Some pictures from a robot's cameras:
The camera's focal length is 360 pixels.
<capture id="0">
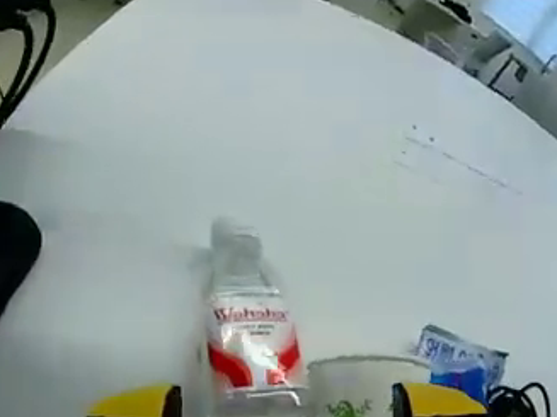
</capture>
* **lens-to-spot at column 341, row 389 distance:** 167 mm
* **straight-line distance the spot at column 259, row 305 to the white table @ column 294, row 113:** 285 mm
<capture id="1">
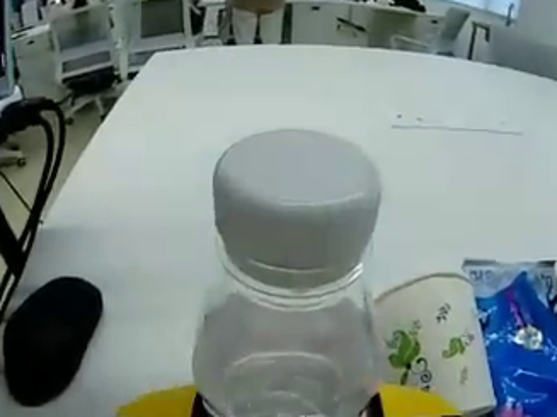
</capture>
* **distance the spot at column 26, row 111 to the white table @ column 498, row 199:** 467 mm
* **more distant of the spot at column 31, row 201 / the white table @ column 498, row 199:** the spot at column 31, row 201
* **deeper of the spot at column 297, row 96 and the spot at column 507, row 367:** the spot at column 297, row 96
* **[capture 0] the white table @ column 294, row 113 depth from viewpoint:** 408 mm
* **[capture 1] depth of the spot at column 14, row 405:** 167 mm
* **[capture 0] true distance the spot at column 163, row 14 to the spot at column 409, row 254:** 487 mm
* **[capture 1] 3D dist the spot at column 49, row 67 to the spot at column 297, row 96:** 2886 mm
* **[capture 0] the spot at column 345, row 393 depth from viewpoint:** 164 mm
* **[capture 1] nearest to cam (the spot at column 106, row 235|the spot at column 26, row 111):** the spot at column 26, row 111
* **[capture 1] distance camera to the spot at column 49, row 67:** 2446 mm
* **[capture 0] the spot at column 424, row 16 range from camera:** 2802 mm
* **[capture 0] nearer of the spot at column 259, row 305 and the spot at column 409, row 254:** the spot at column 259, row 305
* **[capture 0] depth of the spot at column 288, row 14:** 667 mm
